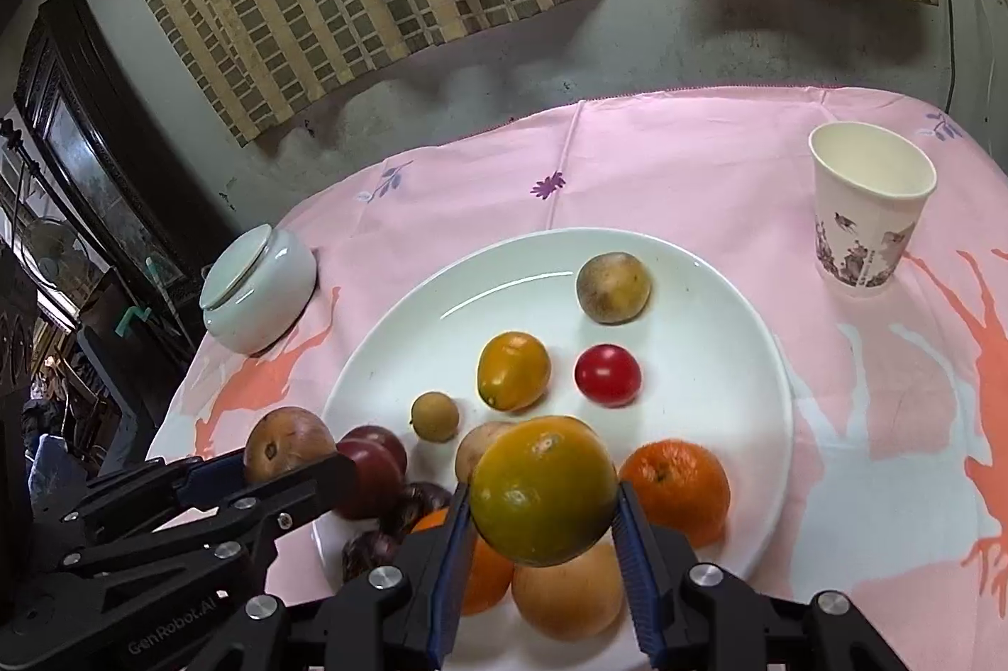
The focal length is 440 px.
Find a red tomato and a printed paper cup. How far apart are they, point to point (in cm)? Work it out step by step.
Red tomato: at (606, 373), depth ~ 20.5 cm
Printed paper cup: at (874, 178), depth ~ 17.7 cm
Gap in the image plane ~ 19.5 cm
Depth gap = 20.5 - 17.7 = 2.8 cm
Distance = sqrt(gap in the image plane**2 + depth gap**2) = sqrt(19.5**2 + 2.8**2) = 19.7 cm
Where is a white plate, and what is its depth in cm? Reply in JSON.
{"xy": [716, 390], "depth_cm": 20.3}
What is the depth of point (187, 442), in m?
0.345
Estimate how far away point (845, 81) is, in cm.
56.6
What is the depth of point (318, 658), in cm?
6.1
